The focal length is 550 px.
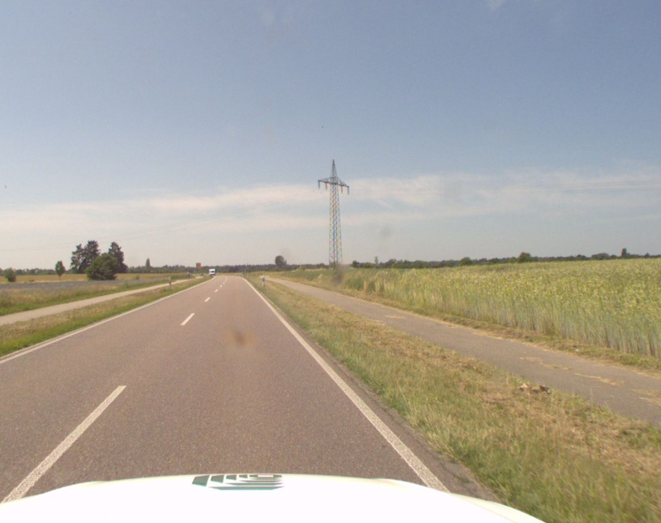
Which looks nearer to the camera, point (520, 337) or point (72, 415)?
point (72, 415)

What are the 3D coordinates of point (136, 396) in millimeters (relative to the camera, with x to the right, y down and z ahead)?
(-2385, 1621, 6359)

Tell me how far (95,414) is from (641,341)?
11.3 meters

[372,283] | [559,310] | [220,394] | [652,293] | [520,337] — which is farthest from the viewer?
[372,283]

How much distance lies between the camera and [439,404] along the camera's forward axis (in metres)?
6.02

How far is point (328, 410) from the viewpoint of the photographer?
600 cm

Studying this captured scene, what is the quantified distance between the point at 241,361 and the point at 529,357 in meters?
5.98

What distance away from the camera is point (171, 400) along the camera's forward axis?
630cm

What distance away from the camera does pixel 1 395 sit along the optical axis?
246 inches

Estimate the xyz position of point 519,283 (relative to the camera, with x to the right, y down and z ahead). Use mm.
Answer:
(5487, 666, 18055)

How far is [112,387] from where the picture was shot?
682cm

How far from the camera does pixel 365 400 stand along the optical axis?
255 inches

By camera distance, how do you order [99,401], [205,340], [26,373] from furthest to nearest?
[205,340]
[26,373]
[99,401]

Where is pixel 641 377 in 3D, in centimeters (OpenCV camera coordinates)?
(484, 184, 992)

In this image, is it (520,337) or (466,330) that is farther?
(466,330)

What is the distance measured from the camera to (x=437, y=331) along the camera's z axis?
16.6 m

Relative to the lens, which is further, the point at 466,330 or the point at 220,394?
the point at 466,330

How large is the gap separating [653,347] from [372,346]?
19.7 ft

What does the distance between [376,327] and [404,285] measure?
11.9 m

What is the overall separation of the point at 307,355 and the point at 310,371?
55.0 inches

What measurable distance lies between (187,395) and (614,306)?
10.6m

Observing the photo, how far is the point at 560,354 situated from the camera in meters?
12.4

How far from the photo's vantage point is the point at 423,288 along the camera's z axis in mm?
25657
